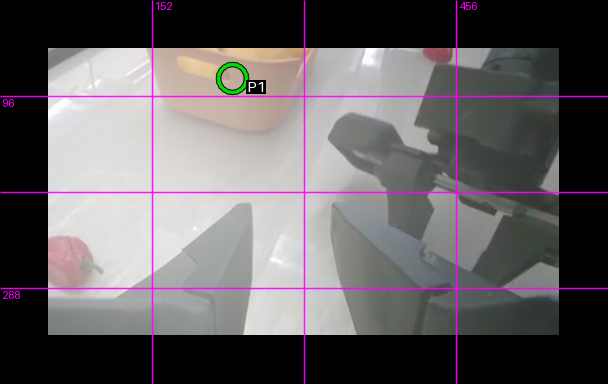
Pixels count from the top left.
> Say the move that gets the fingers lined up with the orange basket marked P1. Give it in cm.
3.1 centimetres to the left; 1.5 centimetres up.
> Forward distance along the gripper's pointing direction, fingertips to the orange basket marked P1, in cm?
20.8 centimetres.
